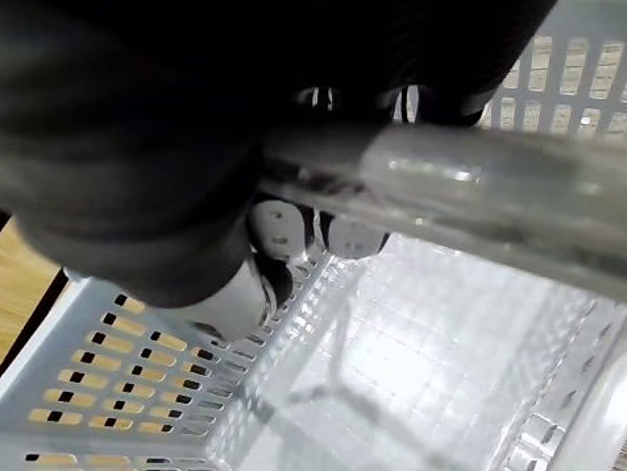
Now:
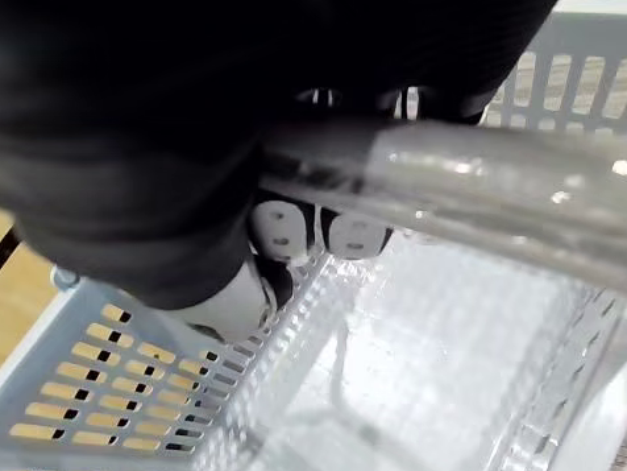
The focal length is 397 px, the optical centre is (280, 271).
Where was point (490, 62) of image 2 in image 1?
on the gripper
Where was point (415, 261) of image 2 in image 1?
hidden
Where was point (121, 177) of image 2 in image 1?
on the gripper
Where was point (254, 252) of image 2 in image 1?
on the gripper
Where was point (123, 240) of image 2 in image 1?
on the gripper
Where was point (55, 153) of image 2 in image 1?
on the gripper
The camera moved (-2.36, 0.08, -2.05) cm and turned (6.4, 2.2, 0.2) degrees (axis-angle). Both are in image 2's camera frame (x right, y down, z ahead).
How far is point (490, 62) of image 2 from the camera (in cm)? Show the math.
Match in image 1: it moves with the camera, so can't triangulate
Depth by eye ≈ 7.0 cm
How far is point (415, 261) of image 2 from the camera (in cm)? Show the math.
Match in image 1: hidden, so can't triangulate
Depth by eye ≈ 34.1 cm
